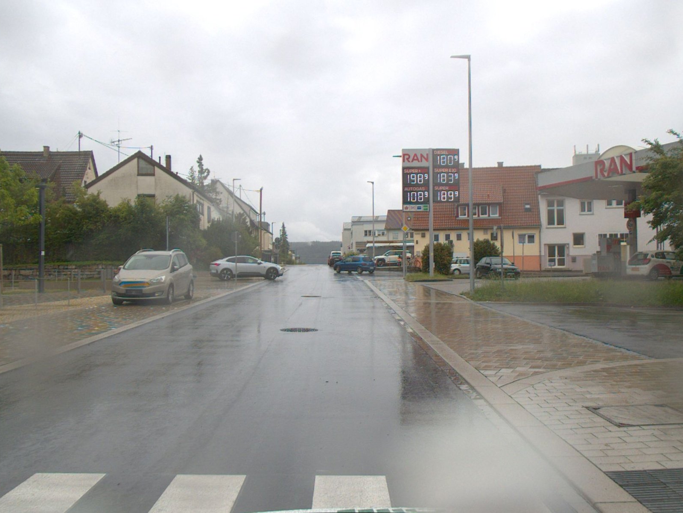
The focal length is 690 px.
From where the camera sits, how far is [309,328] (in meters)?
14.8

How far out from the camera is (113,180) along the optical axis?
5835 cm

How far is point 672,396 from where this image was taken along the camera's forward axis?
7.21 meters

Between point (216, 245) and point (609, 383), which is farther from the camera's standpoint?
point (216, 245)

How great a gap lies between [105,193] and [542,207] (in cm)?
3878

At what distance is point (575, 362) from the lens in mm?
9590

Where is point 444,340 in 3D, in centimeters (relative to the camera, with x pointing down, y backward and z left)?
(148, -1277, -191)

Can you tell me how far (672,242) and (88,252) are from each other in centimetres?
4375

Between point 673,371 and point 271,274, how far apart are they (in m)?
38.1

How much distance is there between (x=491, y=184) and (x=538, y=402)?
61428mm

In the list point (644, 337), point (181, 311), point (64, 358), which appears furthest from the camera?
point (181, 311)

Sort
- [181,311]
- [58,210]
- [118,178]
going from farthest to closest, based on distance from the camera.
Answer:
[118,178] → [58,210] → [181,311]

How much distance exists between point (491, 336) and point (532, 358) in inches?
111

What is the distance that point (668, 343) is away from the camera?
11302 mm

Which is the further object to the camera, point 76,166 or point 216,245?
point 76,166

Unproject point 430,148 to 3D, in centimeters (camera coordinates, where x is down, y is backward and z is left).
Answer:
(-616, -4118, -534)

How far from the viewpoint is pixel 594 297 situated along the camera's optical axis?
72.3 feet

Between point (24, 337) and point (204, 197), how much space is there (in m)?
53.5

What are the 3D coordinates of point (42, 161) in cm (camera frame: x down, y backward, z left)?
(-891, -6864, 2955)

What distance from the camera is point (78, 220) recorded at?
53.9 m

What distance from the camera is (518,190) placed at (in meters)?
65.9

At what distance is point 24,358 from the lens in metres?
10.3
